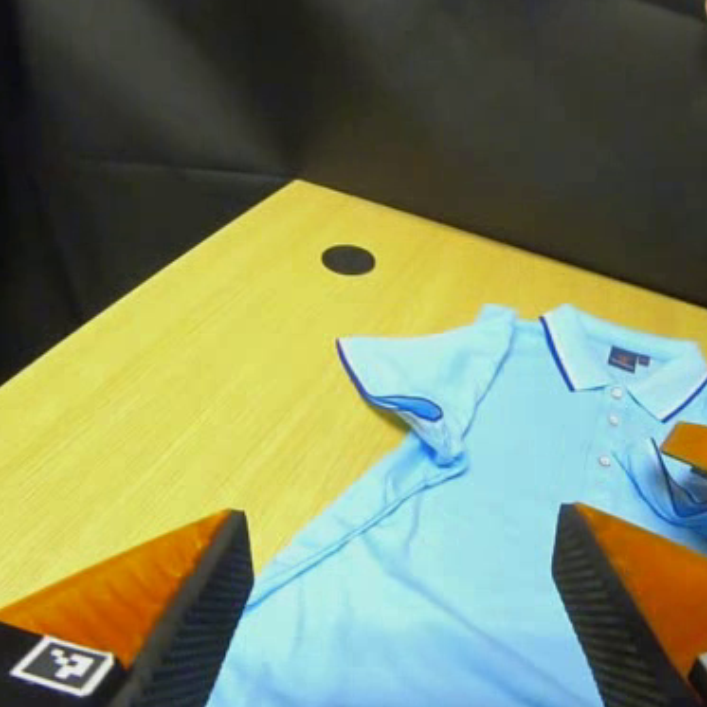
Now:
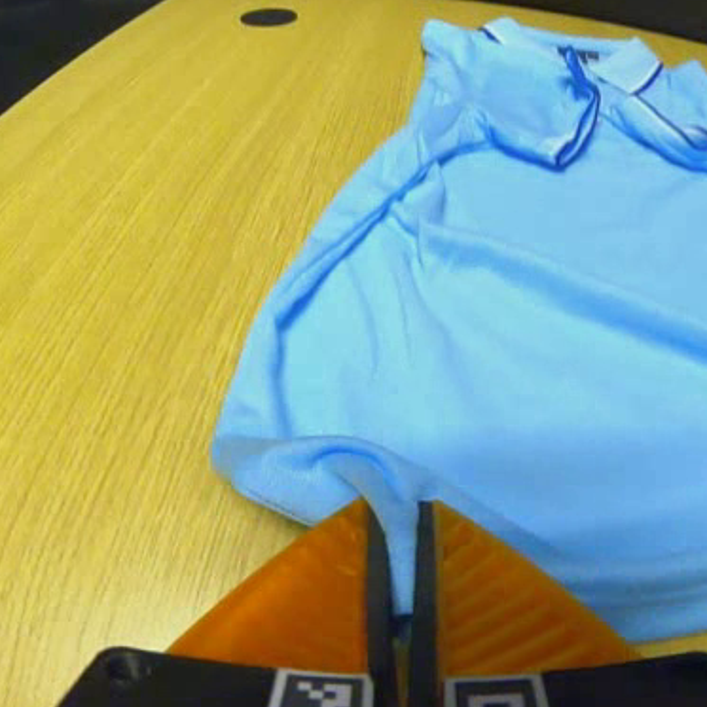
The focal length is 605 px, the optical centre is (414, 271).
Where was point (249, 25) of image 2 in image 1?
[328, 267]
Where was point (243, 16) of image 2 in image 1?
[326, 251]
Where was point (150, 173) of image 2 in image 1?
[195, 447]
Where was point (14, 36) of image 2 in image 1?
[123, 188]
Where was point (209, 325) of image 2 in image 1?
hidden
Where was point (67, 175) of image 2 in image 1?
[127, 425]
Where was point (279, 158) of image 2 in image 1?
[305, 459]
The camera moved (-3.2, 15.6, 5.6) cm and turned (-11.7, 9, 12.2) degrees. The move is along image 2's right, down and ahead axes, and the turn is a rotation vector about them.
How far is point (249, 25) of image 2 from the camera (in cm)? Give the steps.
Match in image 1: (328, 267)
Lens distortion: too large to triangulate
Depth by eye ≈ 48.9 cm
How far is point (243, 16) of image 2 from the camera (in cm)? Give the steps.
Match in image 1: (326, 251)
Lens distortion: too large to triangulate
Depth by eye ≈ 50.6 cm
